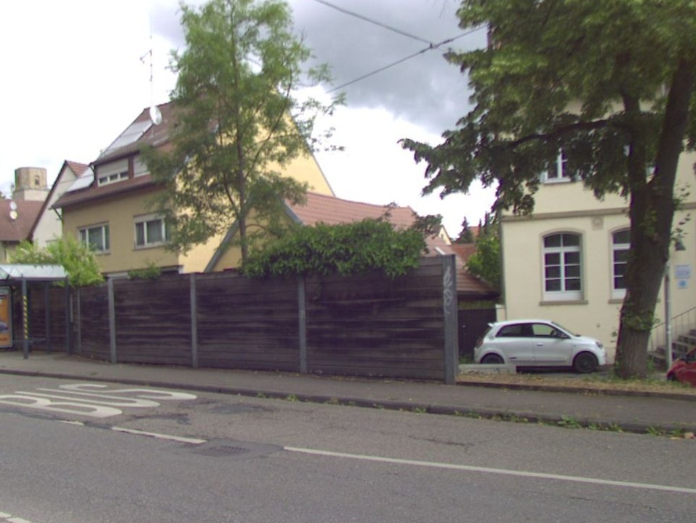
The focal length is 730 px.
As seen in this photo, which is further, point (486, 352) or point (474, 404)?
point (486, 352)

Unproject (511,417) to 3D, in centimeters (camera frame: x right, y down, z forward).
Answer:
(201, 190, 950)

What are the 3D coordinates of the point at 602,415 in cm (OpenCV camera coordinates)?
(293, 177, 908)

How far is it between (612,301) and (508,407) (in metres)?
15.7

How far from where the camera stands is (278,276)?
14.2m

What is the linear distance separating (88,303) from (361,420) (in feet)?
39.1

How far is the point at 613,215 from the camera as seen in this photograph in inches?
958

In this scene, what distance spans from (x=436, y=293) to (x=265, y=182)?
5493 millimetres

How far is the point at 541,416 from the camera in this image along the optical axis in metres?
9.26

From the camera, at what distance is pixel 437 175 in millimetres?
14225

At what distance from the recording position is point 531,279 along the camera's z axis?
81.1 feet

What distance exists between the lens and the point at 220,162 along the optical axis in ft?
50.5

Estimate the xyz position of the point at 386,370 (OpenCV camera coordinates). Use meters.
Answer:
(0.64, 1.84, 12.85)

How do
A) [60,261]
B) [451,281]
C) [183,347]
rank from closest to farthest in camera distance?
[451,281], [183,347], [60,261]

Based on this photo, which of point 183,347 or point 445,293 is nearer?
point 445,293

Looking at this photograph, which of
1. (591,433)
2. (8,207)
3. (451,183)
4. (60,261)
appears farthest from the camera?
(8,207)

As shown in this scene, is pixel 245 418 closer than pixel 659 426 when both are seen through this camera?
No

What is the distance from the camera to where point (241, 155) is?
15.6m

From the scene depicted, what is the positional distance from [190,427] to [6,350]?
57.3ft

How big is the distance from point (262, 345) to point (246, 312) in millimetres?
774

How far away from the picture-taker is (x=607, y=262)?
958 inches

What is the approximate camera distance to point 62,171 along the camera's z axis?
46.6m

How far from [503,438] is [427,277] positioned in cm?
437
